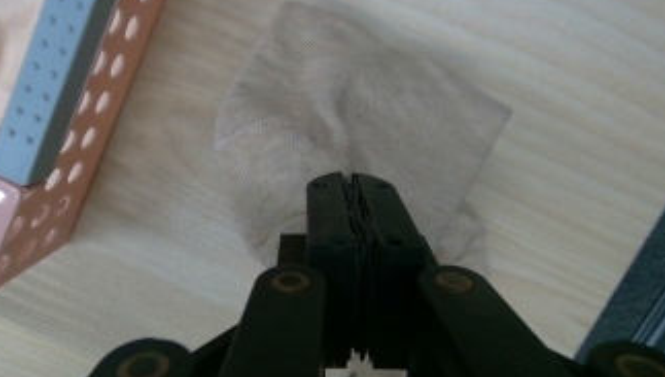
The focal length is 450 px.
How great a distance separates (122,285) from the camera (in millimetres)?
204

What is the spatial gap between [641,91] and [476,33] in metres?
0.074

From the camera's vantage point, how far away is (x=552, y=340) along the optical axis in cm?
21.2

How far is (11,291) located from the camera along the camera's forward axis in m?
0.203

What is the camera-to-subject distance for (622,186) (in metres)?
0.200

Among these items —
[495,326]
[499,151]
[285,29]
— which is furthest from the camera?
[499,151]

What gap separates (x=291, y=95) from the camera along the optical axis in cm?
17.2

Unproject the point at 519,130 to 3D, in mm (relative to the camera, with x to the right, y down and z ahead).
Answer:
(80, -25, 195)

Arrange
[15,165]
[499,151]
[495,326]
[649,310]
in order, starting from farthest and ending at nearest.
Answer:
[649,310] > [499,151] > [15,165] > [495,326]

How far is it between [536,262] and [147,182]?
0.584 ft

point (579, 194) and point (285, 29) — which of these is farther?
point (579, 194)

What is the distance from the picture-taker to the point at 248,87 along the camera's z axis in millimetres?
171

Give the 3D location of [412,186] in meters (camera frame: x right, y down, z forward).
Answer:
(0.031, -0.001, 0.176)

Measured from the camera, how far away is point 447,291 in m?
0.071

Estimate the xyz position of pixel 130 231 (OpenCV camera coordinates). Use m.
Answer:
(-0.092, 0.020, 0.199)

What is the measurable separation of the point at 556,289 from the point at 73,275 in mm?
223

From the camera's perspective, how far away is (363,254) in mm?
86

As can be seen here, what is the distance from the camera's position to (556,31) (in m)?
0.189

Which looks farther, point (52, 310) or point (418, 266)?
point (52, 310)

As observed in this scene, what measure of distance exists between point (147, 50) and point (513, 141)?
16.2 cm

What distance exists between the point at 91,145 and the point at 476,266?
0.169 m

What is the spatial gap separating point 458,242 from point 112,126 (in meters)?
0.156

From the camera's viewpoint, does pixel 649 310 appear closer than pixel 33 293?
No
